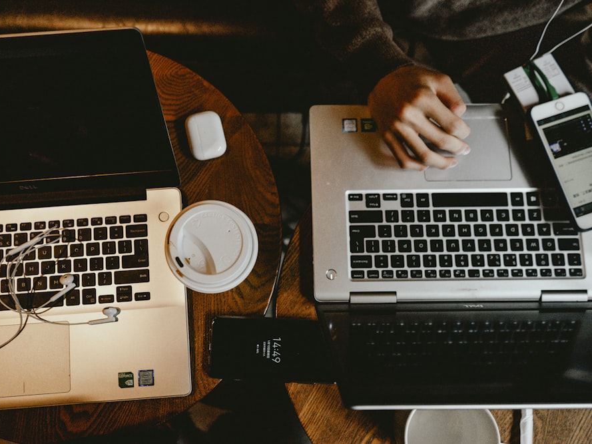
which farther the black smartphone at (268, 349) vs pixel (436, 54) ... pixel (436, 54)
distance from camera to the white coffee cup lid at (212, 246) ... 0.539 m
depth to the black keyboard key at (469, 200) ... 0.567 m
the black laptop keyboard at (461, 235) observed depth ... 0.561 m
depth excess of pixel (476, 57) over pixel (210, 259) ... 0.220 m
